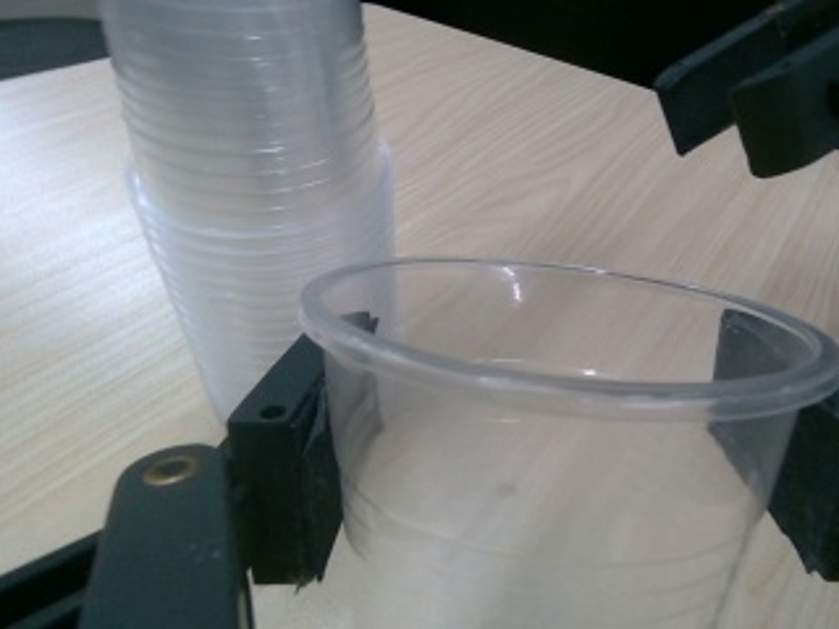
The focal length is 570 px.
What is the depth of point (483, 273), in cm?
12.7
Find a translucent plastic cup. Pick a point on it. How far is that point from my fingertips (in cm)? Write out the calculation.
Where the fingertips would meet: at (539, 352), depth: about 11.4 cm
Translucent plastic cup: at (565, 399), depth: about 5.7 cm
Ahead = object depth - fingertip depth = 5.7 - 11.4 = -5.7 cm
Right of the fingertips: about -0.2 cm
Down from the fingertips: about 0.1 cm
Straight-line distance = sqrt(ahead^2 + right^2 + down^2) = sqrt((-5.7)^2 + (-0.2)^2 + 0.1^2) = 5.7 cm
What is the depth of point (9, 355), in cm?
21.7
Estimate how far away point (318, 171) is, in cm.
14.4
